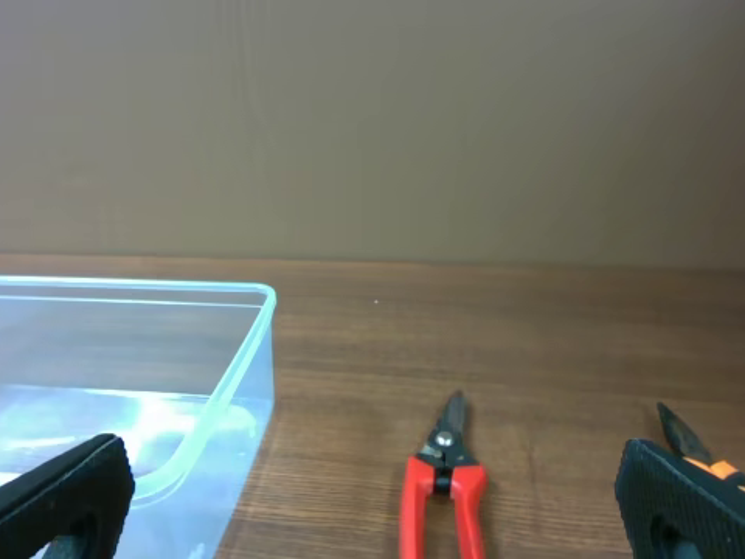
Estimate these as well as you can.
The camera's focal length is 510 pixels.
**Would a 10 centimetres advance of the TCP along its approach vector fall short of the container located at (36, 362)?
(A) No
(B) Yes**
B

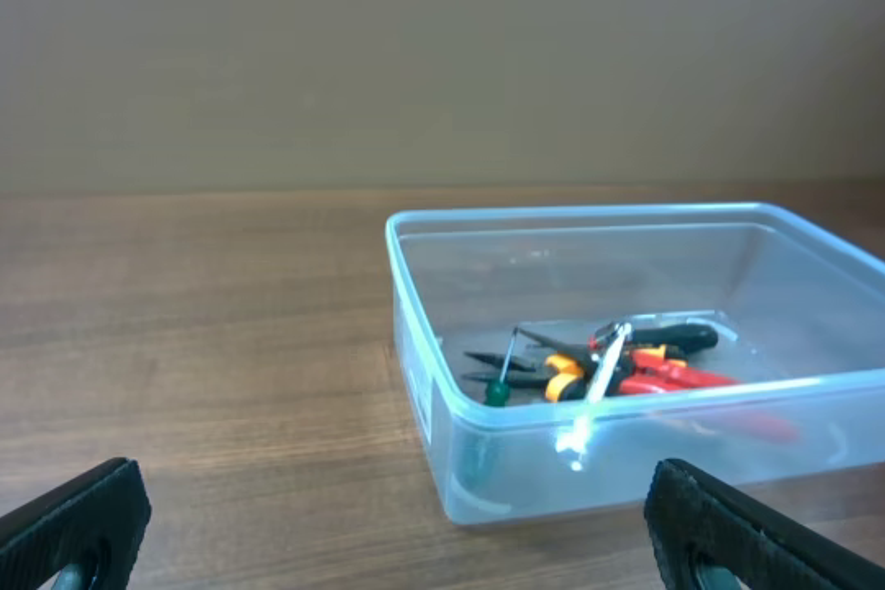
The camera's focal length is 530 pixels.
**Would a 50 centimetres advance of the TCP along its approach vector fall short of the container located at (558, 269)?
(A) Yes
(B) No**
B

